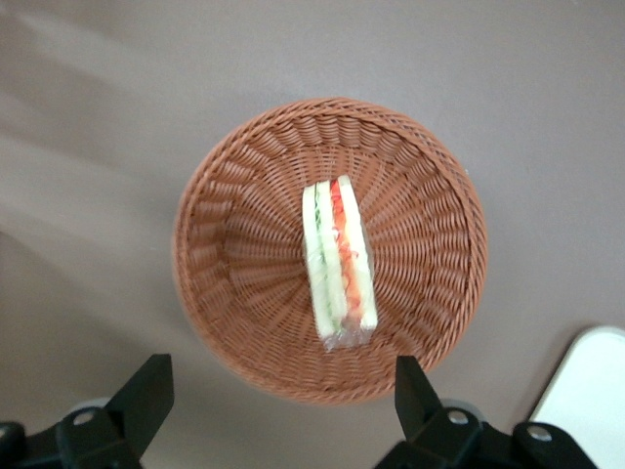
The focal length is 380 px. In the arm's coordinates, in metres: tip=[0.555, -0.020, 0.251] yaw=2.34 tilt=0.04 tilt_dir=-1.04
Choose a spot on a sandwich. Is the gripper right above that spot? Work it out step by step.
Sandwich: pixel (337, 264)
Going straight down, the gripper lands at: (306, 275)
Offset right in the picture ≈ 0.025 m
Offset up in the picture ≈ 0.010 m
Picture right, in the arm's axes = (cos(yaw), sin(yaw)) = (cos(2.34), sin(2.34)) = (-0.696, 0.718)
Picture up, in the arm's axes = (-sin(yaw), cos(yaw)) = (-0.718, -0.696)
Move = offset right × picture right + offset up × picture up = 0.025 × (-0.696, 0.718) + 0.010 × (-0.718, -0.696) = (-0.025, 0.011) m
New position = tip + move = (0.555, -0.020) + (-0.025, 0.011) = (0.530, -0.009) m
Length of the move = √((-0.025)² + 0.011²) = 0.027 m
Lined up (within 0.02 m)? 0.027 ≥ 0.02, so no
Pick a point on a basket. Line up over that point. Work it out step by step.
Basket: pixel (225, 196)
Going straight down, the gripper lands at: (306, 275)
Offset right in the picture ≈ -0.085 m
Offset up in the picture ≈ 0.062 m
Picture right, in the arm's axes = (cos(yaw), sin(yaw)) = (cos(2.34), sin(2.34)) = (-0.696, 0.718)
Picture up, in the arm's axes = (-sin(yaw), cos(yaw)) = (-0.718, -0.696)
Move = offset right × picture right + offset up × picture up = -0.085 × (-0.696, 0.718) + 0.062 × (-0.718, -0.696) = (0.015, -0.104) m
New position = tip + move = (0.555, -0.020) + (0.015, -0.104) = (0.570, -0.124) m
Length of the move = √(0.015² + (-0.104)²) = 0.105 m
Lined up before the move (within 0.02 m)? 0.105 ≥ 0.02, so no
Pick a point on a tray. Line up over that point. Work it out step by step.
Tray: pixel (595, 390)
Going straight down, the gripper lands at: (306, 275)
Offset right in the picture ≈ 0.317 m
Offset up in the picture ≈ -0.158 m
Picture right, in the arm's axes = (cos(yaw), sin(yaw)) = (cos(2.34), sin(2.34)) = (-0.696, 0.718)
Picture up, in the arm's axes = (-sin(yaw), cos(yaw)) = (-0.718, -0.696)
Move = offset right × picture right + offset up × picture up = 0.317 × (-0.696, 0.718) + (-0.158) × (-0.718, -0.696) = (-0.107, 0.338) m
New position = tip + move = (0.555, -0.020) + (-0.107, 0.338) = (0.448, 0.318) m
Length of the move = √((-0.107)² + 0.338²) = 0.355 m
Lined up before the move (within 0.02 m)? 0.355 ≥ 0.02, so no
